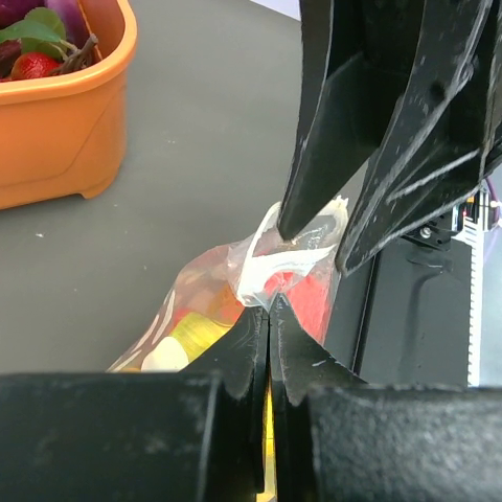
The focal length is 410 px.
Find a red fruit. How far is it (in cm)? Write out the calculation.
Pixel: (32, 65)
Edge pixels: (13, 67), (57, 62)
Span in the image = √((57 − 13)² + (67 − 62)²) = 44 px
Physical span ≈ 3.8 cm
Distance from the camera = focal length × physical span / span in the image = 410 × 3.8 / 44 = 35.4 cm
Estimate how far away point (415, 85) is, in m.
0.15
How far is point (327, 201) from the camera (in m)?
0.21
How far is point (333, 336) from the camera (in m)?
0.42
